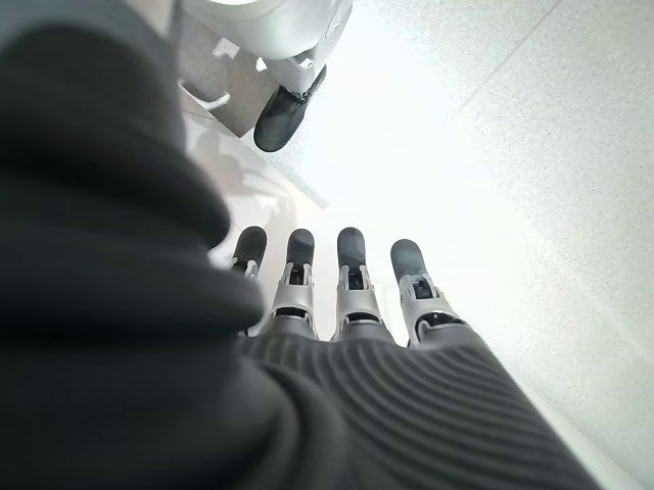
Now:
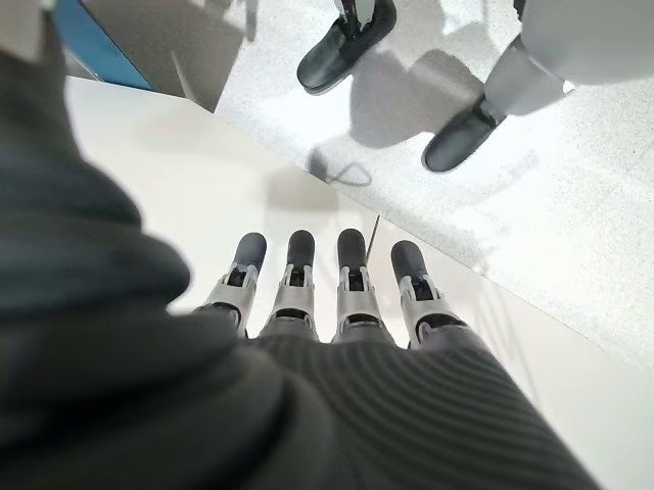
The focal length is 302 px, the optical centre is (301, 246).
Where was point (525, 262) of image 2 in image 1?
[353, 209]
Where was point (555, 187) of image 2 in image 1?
[383, 142]
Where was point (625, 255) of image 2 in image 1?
[428, 212]
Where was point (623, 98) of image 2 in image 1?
[443, 73]
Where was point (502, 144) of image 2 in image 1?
[346, 92]
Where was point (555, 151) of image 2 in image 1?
[386, 109]
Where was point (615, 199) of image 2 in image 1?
[426, 162]
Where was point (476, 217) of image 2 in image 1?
[318, 159]
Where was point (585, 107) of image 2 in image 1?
[413, 74]
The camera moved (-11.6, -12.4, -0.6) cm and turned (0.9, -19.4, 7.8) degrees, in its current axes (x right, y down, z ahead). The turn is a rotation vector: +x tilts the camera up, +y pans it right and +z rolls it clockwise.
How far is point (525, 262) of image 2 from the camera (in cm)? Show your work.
Same point in image 1: (353, 209)
Lens distortion: small
With the camera's turn undone = (353, 209) rotated by (-0.9, 19.4, -7.8) degrees = (463, 194)
Shift in y = 194 − 262 = -68 px
Pixels from centre = 194 − 246 = -52 px
Depth = (focal length × move down − pixels from centre × move ahead) / shift = (302 × (-12.4) − (-52) × (-0.6)) / (-68) = (-3744.8 − 31.2) / (-68) = -3776 / (-68) = 55.5 cm
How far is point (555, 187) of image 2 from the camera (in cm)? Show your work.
Same point in image 1: (383, 142)
Lens distortion: small
With the camera's turn undone = (383, 142) rotated by (-0.9, 19.4, -7.8) degrees = (489, 112)
Shift in y = 112 − 187 = -75 px
Pixels from centre = 112 − 246 = -134 px
Depth = (focal length × move down − pixels from centre × move ahead) / shift = (302 × (-12.4) − (-134) × (-0.6)) / (-75) = (-3744.8 − 80.4) / (-75) = -3825.2 / (-75) = 51.0 cm
